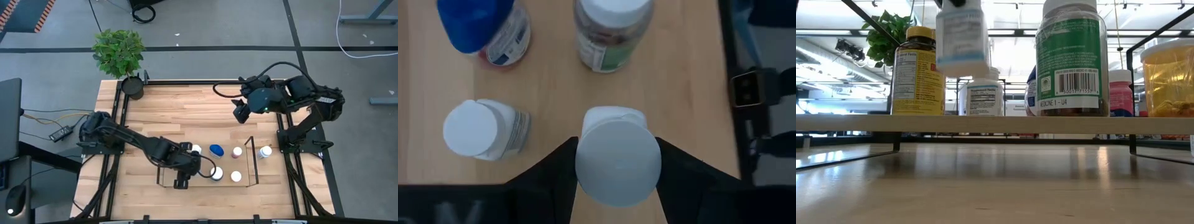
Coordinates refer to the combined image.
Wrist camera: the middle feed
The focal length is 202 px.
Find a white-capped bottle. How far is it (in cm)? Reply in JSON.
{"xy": [617, 163], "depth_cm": 9.2}
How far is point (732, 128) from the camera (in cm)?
29.3
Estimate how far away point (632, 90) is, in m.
0.25
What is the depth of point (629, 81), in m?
0.25
